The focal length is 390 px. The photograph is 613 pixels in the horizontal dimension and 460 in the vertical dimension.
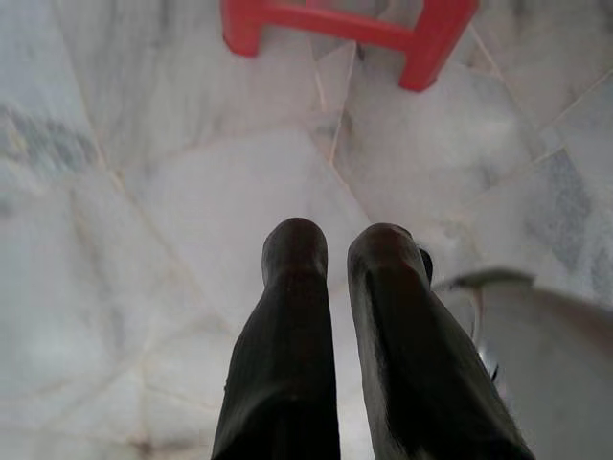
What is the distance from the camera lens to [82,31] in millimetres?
620

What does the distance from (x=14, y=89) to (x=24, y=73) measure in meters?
0.03

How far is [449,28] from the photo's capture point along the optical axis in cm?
45.8

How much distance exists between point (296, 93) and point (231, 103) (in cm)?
10.6

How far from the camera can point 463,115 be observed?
639mm

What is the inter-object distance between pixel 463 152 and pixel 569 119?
190 mm

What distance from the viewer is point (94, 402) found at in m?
0.63

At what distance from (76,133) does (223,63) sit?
262 mm

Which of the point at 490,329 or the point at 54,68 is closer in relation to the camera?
the point at 490,329

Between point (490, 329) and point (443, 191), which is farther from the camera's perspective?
point (443, 191)

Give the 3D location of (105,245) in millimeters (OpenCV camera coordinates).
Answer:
(-329, 28, 625)

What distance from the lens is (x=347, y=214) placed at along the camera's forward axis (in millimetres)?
635

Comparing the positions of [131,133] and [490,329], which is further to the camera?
[131,133]

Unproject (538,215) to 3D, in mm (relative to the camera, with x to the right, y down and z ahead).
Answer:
(383, -22, 647)

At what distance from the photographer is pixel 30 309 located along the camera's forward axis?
625 mm

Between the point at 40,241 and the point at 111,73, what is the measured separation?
293 millimetres

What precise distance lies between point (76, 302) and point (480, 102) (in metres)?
0.74

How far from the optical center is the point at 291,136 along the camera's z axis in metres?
0.63

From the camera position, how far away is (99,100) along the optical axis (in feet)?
2.04

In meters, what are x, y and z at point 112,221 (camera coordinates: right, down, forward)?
(-0.318, -0.010, 0.625)

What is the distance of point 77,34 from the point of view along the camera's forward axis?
620 millimetres
